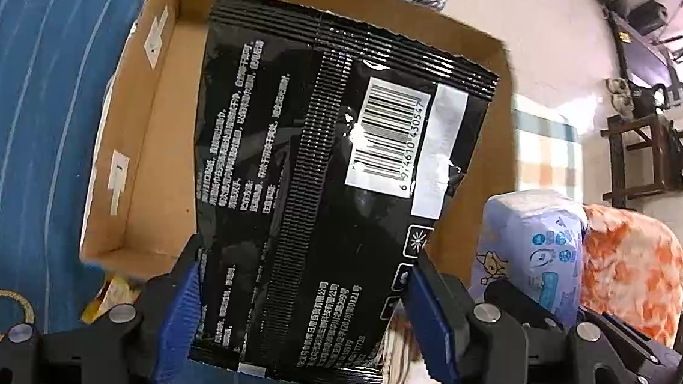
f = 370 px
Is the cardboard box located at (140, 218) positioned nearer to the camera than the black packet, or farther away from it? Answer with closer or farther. Farther.
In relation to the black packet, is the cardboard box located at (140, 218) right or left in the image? Left.
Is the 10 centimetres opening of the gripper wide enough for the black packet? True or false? True.
